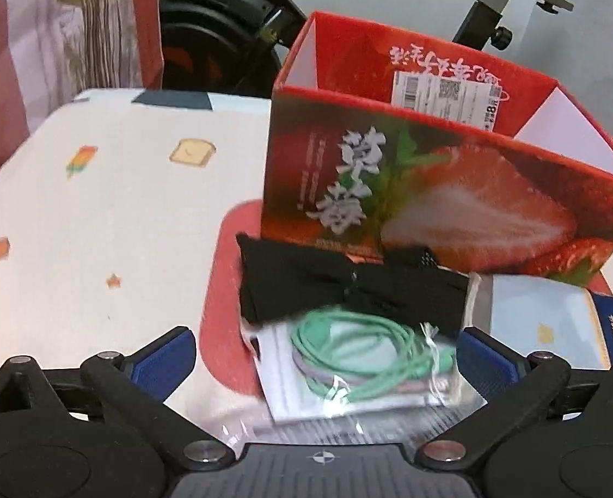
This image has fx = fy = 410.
Q1. What's the camera depth reading for the red strawberry box at pixel x=441, y=200?
A1. The camera is 273 millimeters from the red strawberry box at pixel x=441, y=200.

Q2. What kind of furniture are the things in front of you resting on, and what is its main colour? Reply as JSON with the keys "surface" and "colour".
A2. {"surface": "table", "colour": "white"}

Q3. how far away is the red strawberry box at pixel x=441, y=200 from the red mat at pixel x=228, y=303
A3. Roughly 164 millimeters.

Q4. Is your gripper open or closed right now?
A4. My gripper is open, with its two fingers spread apart.

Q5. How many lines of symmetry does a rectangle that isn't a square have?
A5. A rectangle that isn't a square has two lines of symmetry.

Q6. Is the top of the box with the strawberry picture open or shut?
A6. It's open.

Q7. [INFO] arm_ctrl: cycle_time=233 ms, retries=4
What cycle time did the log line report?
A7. 233 ms

Q8. delta depth the point at x=195, y=11 vs the red mat at pixel x=228, y=303?
A8. 439 millimeters, approximately.

